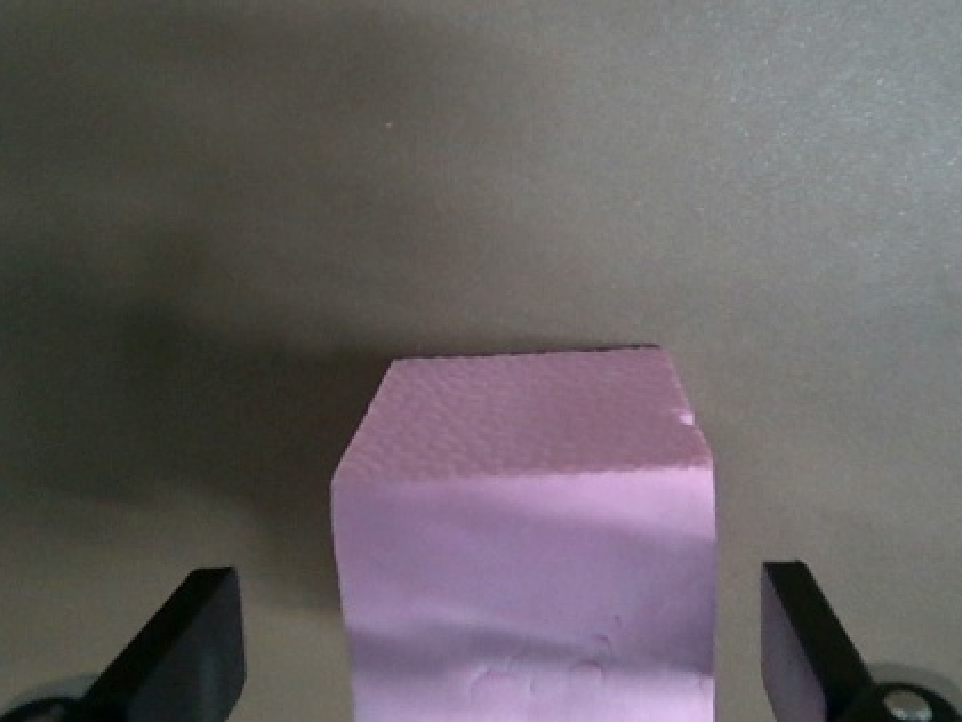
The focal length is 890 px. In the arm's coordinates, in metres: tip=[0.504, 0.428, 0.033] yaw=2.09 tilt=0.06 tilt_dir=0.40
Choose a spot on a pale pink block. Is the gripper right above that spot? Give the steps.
Pale pink block: pixel (526, 480)
Going straight down, the gripper lands at: (505, 576)
Offset right in the image ≈ 0.006 m
Offset up in the image ≈ 0.032 m
Image right, in the arm's axes = (cos(yaw), sin(yaw)) = (cos(2.09), sin(2.09)) = (-0.496, 0.868)
Image up, in the arm's axes = (-sin(yaw), cos(yaw)) = (-0.868, -0.496)
Move = offset right × image right + offset up × image up = 0.006 × (-0.496, 0.868) + 0.032 × (-0.868, -0.496) = (-0.031, -0.011) m
Goal = tip + move = (0.504, 0.428) + (-0.031, -0.011) = (0.473, 0.417) m
Distance to move = √((-0.031)² + (-0.011)²) = 0.033 m
Lined up (within 0.02 m)? 0.033 ≥ 0.02, so no
